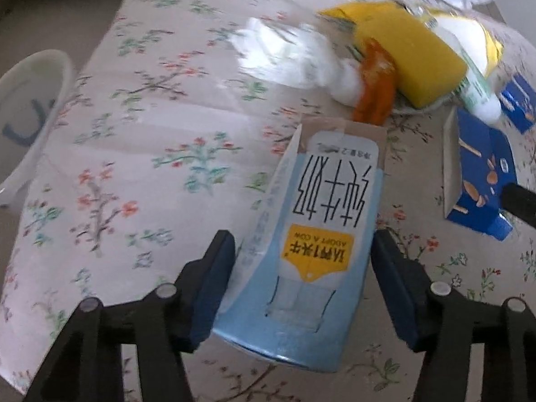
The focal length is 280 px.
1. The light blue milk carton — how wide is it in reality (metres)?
It's about 0.047 m across.
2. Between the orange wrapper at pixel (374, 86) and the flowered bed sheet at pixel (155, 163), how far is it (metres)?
approx 0.156 m
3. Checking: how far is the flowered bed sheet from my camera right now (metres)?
It's roughly 0.162 m from the lens.
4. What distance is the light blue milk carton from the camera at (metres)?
0.108 m from the camera.
